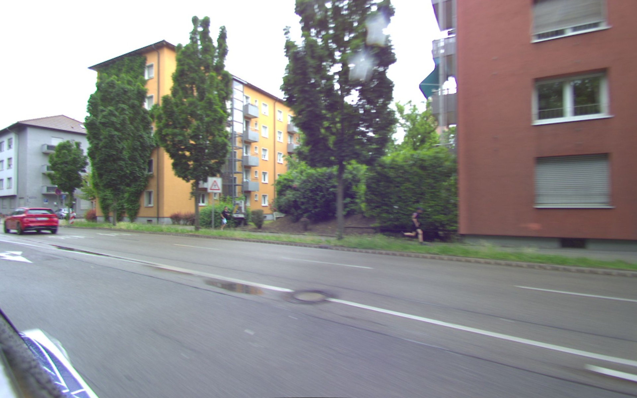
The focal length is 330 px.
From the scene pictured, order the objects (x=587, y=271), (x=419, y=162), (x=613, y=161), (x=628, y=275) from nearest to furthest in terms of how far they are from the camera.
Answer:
(x=628, y=275) → (x=587, y=271) → (x=613, y=161) → (x=419, y=162)

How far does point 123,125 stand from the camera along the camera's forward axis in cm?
2349

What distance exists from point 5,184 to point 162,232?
1951 inches

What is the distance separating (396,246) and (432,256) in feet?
4.96

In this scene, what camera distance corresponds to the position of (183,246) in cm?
1327

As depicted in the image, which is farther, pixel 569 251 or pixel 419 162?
pixel 419 162

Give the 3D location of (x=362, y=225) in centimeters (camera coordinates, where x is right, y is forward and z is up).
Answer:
(243, 1647, -135)

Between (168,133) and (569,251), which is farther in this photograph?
(168,133)

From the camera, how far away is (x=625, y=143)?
10026 millimetres

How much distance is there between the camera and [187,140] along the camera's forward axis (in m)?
17.5

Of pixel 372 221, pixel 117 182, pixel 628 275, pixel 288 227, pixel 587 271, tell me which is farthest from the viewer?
pixel 117 182

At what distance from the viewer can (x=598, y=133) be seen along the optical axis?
406 inches

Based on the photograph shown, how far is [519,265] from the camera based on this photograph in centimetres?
862

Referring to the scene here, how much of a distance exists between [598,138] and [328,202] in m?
11.4

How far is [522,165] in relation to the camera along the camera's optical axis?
11.3 m

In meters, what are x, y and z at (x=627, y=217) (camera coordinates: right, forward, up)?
(9.45, 9.98, -0.57)

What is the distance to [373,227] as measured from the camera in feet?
49.3

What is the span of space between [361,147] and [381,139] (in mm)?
1458

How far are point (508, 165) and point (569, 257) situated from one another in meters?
3.95

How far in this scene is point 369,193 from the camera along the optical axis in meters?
15.2

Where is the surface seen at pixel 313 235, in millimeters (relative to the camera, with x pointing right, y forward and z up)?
(-36, 16766, -1883)

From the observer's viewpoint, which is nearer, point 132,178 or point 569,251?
point 569,251

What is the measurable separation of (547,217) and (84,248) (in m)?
16.4
